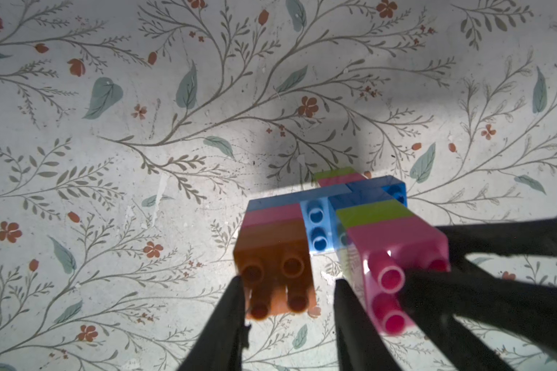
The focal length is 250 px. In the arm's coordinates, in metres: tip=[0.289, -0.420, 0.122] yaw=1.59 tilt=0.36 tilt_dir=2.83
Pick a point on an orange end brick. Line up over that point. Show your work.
Orange end brick: at (276, 248)
Going straight down, the gripper lands at: (295, 284)
Offset right in the image ~ -0.007 m
Offset up in the image ~ 0.014 m
Image right, in the arm's axes = (cos(yaw), sin(yaw)) = (cos(1.59), sin(1.59)) = (-0.019, 1.000)
Image up, in the arm's axes = (-sin(yaw), cos(yaw)) = (-1.000, -0.019)
Move = offset right * image right + offset up * image up = -0.007 * (-0.019, 1.000) + 0.014 * (-1.000, -0.019) = (-0.014, -0.007) m
Goal = tip + move = (0.289, -0.420) + (-0.014, -0.007) = (0.275, -0.427) m
Length of the move = sqrt((-0.014)**2 + (-0.007)**2) = 0.016 m
Lined up already (within 0.02 m)? 0.016 < 0.02, so yes
